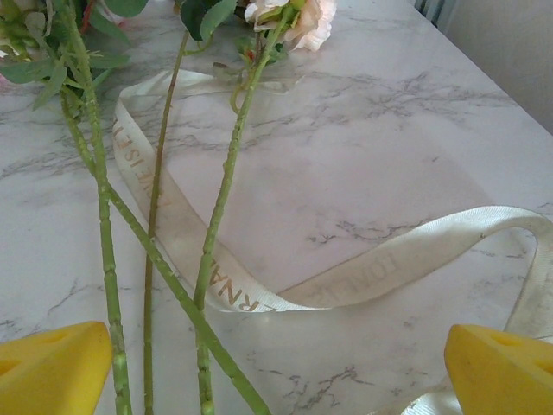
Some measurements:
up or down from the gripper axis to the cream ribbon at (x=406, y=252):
down
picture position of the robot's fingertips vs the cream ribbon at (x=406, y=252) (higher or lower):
lower
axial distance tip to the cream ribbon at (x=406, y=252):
8.7 centimeters
